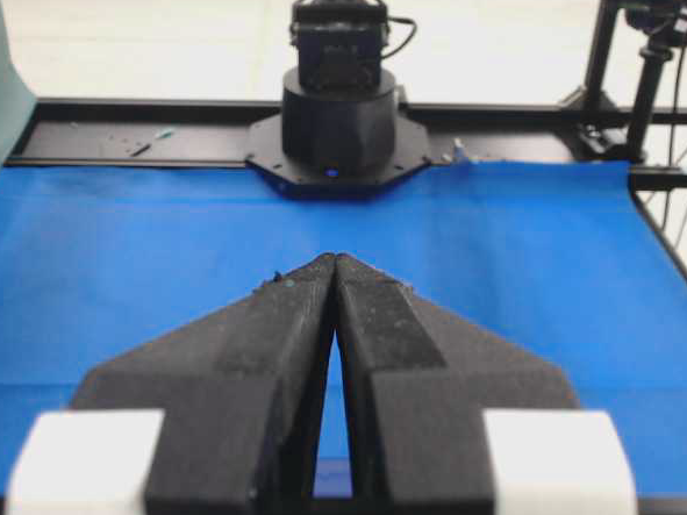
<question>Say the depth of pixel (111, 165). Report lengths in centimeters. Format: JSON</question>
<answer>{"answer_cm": 77.6}</answer>
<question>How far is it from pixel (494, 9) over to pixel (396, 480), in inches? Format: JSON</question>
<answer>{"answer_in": 137.4}</answer>
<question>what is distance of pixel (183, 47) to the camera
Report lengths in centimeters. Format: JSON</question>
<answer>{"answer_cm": 286.8}</answer>
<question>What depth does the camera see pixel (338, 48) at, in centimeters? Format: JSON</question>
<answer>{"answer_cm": 72.3}</answer>
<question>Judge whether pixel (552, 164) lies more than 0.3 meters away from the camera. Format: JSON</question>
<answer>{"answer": true}</answer>
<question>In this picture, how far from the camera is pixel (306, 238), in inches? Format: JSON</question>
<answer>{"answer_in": 26.8}</answer>
